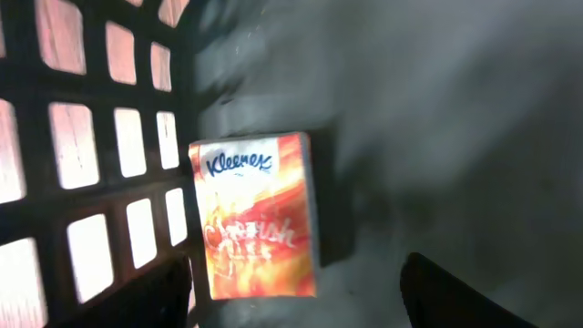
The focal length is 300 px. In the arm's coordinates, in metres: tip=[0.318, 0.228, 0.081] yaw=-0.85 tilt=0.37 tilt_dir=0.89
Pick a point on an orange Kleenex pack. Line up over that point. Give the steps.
Orange Kleenex pack: pixel (255, 214)
Where the gripper would land: (296, 237)
Error right in the image ≈ -0.018 m
Error up in the image ≈ 0.009 m
Image right, in the arm's axes = (cos(yaw), sin(yaw)) = (cos(-0.85), sin(-0.85)) = (0.660, -0.751)
Image up, in the arm's axes = (-sin(yaw), cos(yaw)) = (0.751, 0.660)
Move = error right × image right + error up × image up = -0.018 × (0.660, -0.751) + 0.009 × (0.751, 0.660) = (-0.005, 0.019) m
Goal = tip + move = (0.318, 0.228) + (-0.005, 0.019) = (0.313, 0.247) m
Distance to move = √((-0.005)² + 0.019²) = 0.01965 m
Lined up before the move (within 0.02 m)? 0.01965 < 0.02, so yes
